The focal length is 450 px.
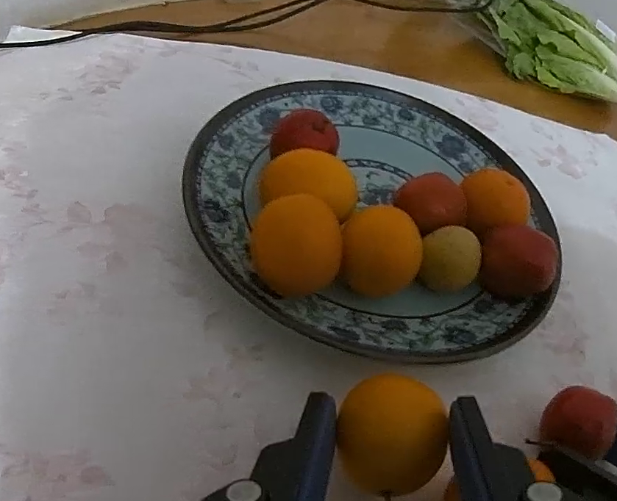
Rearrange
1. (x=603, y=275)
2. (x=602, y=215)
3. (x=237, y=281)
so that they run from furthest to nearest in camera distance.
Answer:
(x=602, y=215) > (x=603, y=275) > (x=237, y=281)

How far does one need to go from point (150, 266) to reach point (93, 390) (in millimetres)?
54

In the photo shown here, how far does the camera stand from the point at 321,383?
0.149 metres

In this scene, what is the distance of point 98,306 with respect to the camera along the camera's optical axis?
154mm

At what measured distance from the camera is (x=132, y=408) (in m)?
0.133

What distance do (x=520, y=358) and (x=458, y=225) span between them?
62 mm

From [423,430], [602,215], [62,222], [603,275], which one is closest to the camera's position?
[423,430]

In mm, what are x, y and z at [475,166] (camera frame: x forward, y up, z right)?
(237, 49, 92)

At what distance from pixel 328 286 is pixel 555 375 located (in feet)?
0.342

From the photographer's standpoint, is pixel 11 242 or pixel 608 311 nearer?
pixel 11 242

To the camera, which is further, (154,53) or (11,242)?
(154,53)

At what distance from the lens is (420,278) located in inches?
6.80

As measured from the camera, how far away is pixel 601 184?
0.278 m

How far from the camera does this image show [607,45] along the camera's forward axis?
1.269 feet

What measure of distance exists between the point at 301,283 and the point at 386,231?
35 millimetres

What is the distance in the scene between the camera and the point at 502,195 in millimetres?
183

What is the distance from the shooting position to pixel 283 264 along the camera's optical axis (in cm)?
14.5

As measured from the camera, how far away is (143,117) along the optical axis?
23.2 centimetres

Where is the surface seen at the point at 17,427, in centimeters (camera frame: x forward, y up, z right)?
(11.9, -5.4, -10.0)

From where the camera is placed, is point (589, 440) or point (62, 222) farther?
point (62, 222)

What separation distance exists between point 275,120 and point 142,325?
5.01 inches

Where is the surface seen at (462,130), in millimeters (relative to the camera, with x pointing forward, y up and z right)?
(246, 72, 87)

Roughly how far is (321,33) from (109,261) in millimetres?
277
